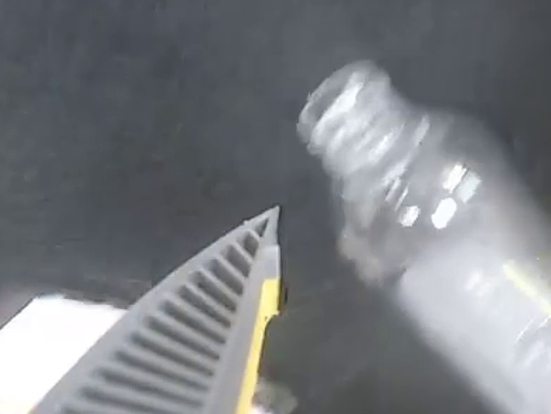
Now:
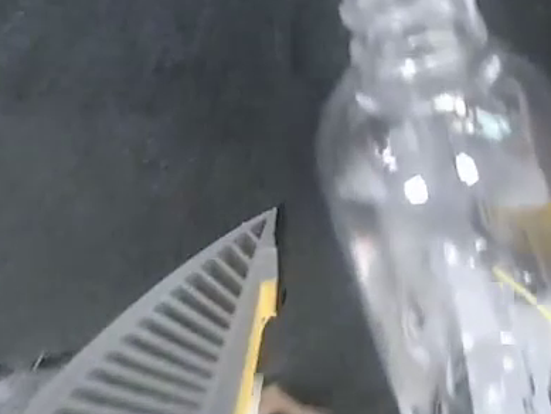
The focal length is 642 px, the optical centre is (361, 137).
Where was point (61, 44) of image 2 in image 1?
[226, 42]
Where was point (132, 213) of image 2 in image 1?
[195, 184]
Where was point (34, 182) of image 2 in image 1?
[128, 133]
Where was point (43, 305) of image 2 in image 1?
[60, 235]
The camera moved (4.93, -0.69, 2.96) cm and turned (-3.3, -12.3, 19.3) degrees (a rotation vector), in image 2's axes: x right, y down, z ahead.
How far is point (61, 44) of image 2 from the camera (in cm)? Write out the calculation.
Match in image 1: (226, 42)
Lens distortion: small
With the camera's turn undone = (226, 42) rotated by (3.3, 12.3, -19.3) degrees = (333, 34)
Shift in x = 333 - 61 = 272 px
Pixels from centre = 333 - 361 = -28 px
Depth = (focal length * move right - pixels from centre * move ahead) / shift = (642 * 4.93 - (-28) * 2.96) / 272 = (3165.06 - (-82.88)) / 272 = 3247.94 / 272 = 11.9 cm
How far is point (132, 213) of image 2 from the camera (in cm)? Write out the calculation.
Match in image 1: (195, 184)
Lens distortion: small
With the camera's turn undone = (195, 184) rotated by (3.3, 12.3, -19.3) degrees = (352, 175)
Shift in x = 352 - 132 = 220 px
Pixels from centre = 352 - 361 = -9 px
Depth = (focal length * move right - pixels from centre * move ahead) / shift = (642 * 4.93 - (-9) * 2.96) / 220 = (3165.06 - (-26.64)) / 220 = 3191.7 / 220 = 14.5 cm
